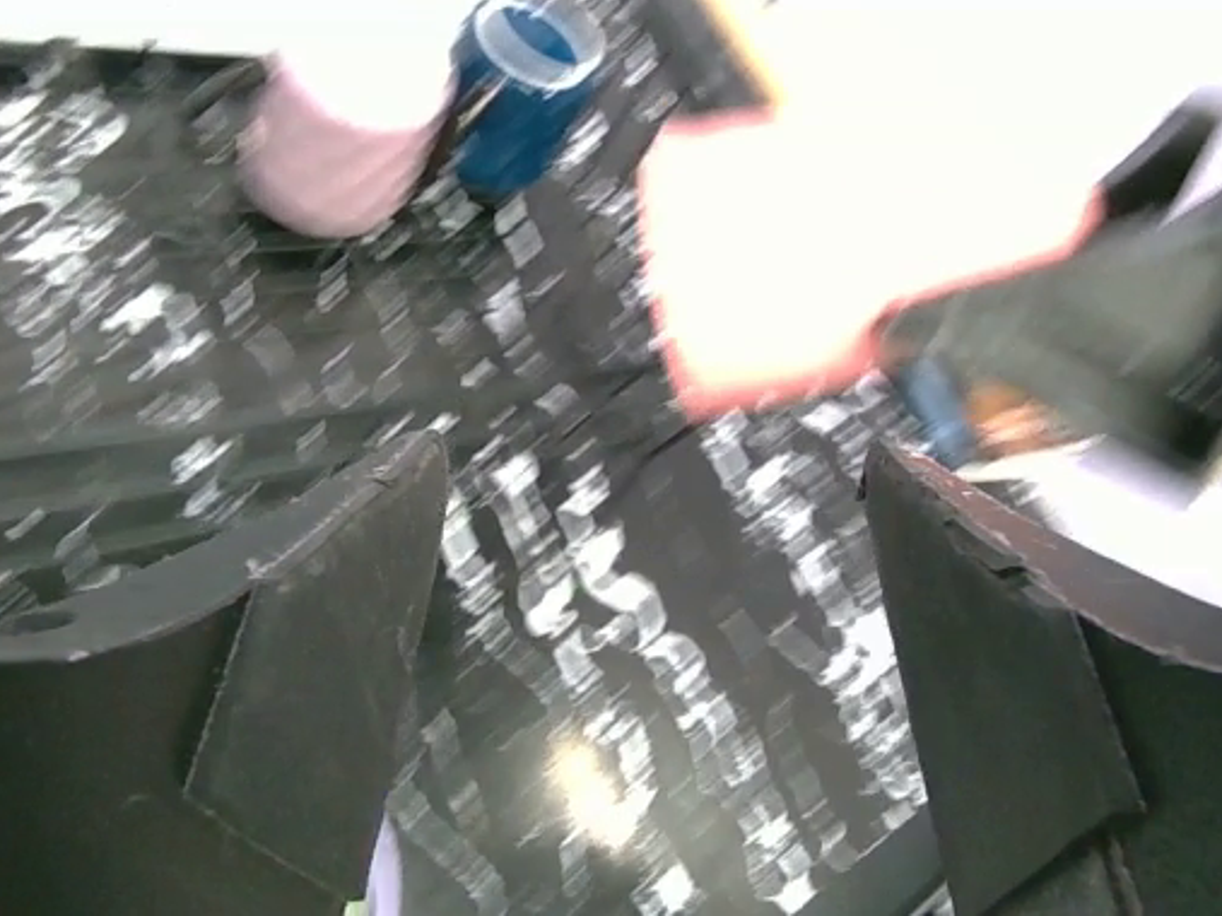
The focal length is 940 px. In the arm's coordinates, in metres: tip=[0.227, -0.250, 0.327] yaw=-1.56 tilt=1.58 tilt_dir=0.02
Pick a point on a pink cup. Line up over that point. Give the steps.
Pink cup: at (338, 143)
Going straight down, the gripper lands at: (245, 862)
Error right in the picture ≈ -0.062 m, after correcting for the viewing angle (in raw pixels, the point is right of the landing spot)
Error up in the picture ≈ 0.286 m
Picture right, in the arm's axes = (cos(yaw), sin(yaw)) = (cos(-1.56), sin(-1.56)) = (0.011, -1.000)
Picture up, in the arm's axes = (-sin(yaw), cos(yaw)) = (1.000, 0.011)
Move = error right × picture right + error up × picture up = -0.062 × (0.011, -1.000) + 0.286 × (1.000, 0.011) = (0.285, 0.065) m
New position = tip + move = (0.227, -0.250) + (0.285, 0.065) = (0.512, -0.185) m
Length of the move = √(0.285² + 0.065²) = 0.292 m
Lined up before the move (within 0.02 m)? 0.292 ≥ 0.02, so no
